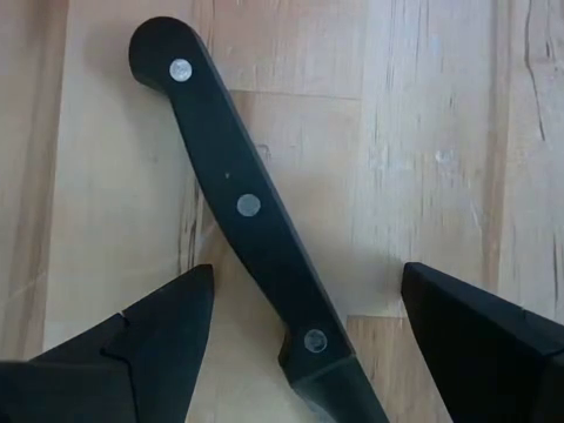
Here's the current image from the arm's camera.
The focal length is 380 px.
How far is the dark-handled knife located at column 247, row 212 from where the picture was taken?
That's 0.094 meters.
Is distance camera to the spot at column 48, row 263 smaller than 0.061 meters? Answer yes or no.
No.
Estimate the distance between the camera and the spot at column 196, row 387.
It's 0.109 meters away.
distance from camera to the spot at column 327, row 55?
About 0.105 meters.
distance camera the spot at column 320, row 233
Estimated at 0.108 meters.
